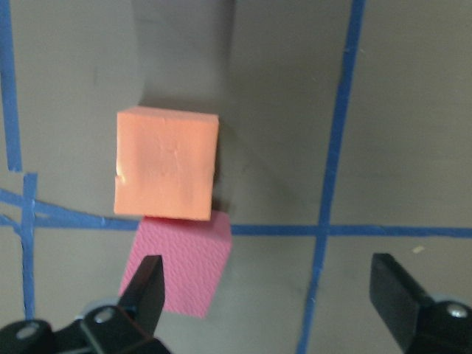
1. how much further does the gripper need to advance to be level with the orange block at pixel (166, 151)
5.1 cm
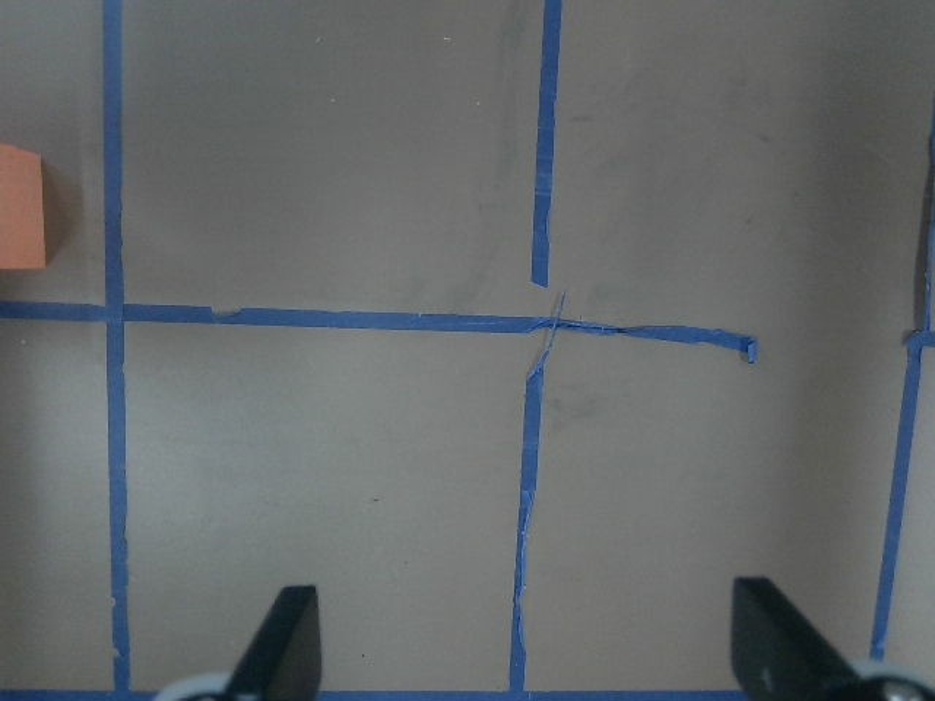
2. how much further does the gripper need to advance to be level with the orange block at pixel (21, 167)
21.3 cm
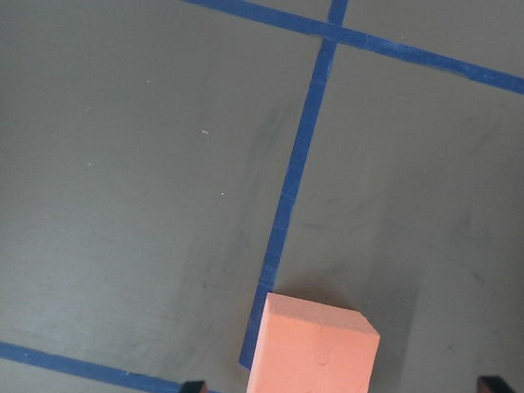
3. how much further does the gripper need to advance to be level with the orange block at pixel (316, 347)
5.8 cm
